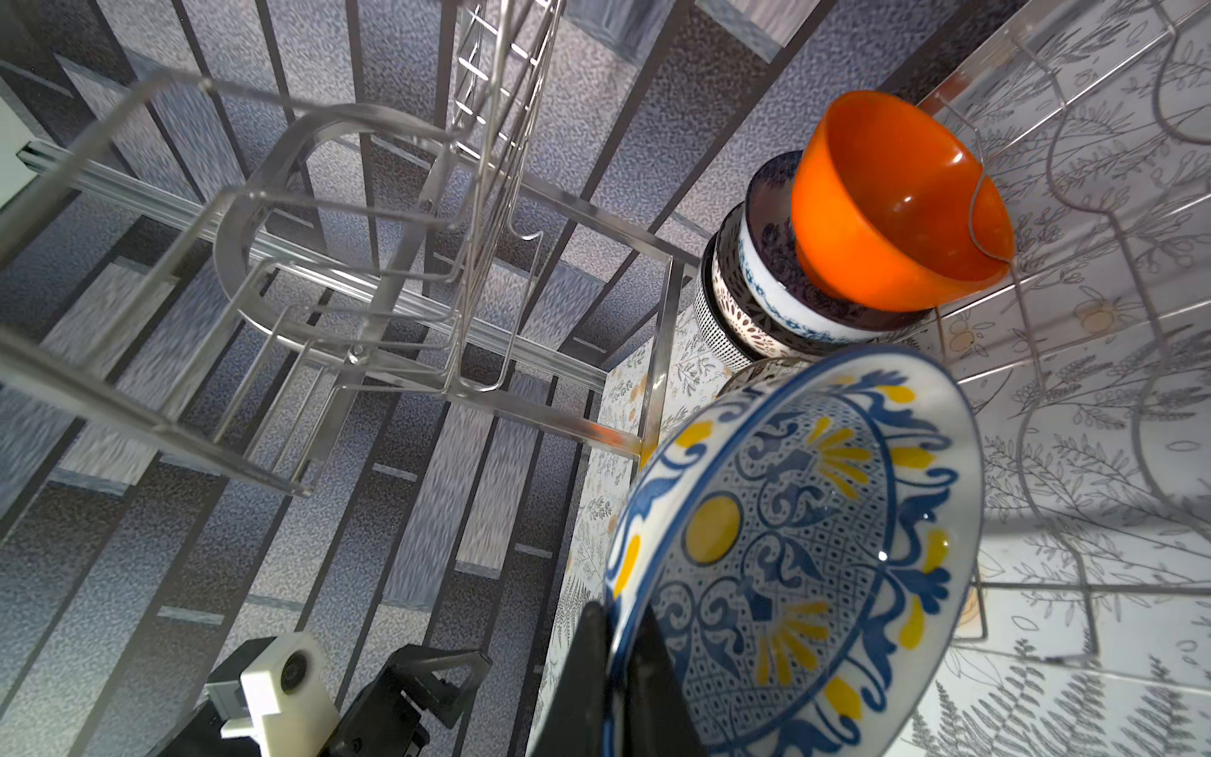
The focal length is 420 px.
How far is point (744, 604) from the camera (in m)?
0.141
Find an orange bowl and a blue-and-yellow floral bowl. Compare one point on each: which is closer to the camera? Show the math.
Orange bowl: pixel (889, 175), depth ≈ 23.4 cm
Blue-and-yellow floral bowl: pixel (796, 540), depth ≈ 14.6 cm
Comparison: 14.6 < 23.4
Answer: blue-and-yellow floral bowl
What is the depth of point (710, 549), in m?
0.140
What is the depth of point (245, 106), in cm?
50.5
